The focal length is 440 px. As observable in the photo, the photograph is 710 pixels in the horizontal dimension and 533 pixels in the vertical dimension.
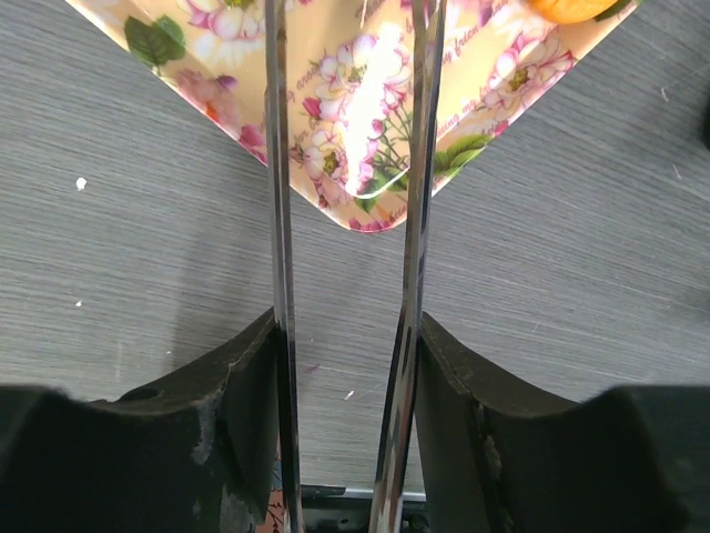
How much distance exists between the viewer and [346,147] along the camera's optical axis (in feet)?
0.611

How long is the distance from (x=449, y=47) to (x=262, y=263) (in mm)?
126

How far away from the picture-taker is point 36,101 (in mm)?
158

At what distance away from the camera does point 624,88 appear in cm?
19.9

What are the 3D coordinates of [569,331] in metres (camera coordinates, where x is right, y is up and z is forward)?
(0.140, -0.043, 0.283)

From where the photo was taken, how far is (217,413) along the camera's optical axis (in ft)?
0.241

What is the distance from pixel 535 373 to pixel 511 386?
0.244 meters

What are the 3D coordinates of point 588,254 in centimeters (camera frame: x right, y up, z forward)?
(13.4, 0.6, 25.0)

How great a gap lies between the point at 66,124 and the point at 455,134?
15.6cm

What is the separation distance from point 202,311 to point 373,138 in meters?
0.121

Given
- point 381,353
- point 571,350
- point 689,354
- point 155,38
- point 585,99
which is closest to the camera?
point 155,38

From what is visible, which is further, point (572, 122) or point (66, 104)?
point (572, 122)

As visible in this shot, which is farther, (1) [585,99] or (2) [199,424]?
(1) [585,99]

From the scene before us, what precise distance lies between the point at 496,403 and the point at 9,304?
0.733 ft

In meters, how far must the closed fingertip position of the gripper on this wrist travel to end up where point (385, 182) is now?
0.076

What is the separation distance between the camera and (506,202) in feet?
0.723

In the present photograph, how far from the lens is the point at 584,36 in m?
0.169

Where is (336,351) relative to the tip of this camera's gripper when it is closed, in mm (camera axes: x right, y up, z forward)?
(-9, -32, 104)

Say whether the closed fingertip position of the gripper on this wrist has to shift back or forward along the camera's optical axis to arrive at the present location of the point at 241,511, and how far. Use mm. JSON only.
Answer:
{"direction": "back", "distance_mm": 60}

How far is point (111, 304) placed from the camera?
0.208 meters

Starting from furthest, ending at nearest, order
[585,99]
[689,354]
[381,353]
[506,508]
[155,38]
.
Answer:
[689,354], [381,353], [585,99], [155,38], [506,508]

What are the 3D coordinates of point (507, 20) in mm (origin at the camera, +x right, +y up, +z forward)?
(60, 97, 170)

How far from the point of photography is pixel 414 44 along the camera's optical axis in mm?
168

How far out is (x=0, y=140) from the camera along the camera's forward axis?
0.532 feet

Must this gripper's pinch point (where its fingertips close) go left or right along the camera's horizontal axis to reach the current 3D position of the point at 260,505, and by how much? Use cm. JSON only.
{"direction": "left", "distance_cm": 2.1}

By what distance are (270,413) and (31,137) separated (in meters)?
0.142

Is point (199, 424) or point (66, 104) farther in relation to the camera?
point (66, 104)
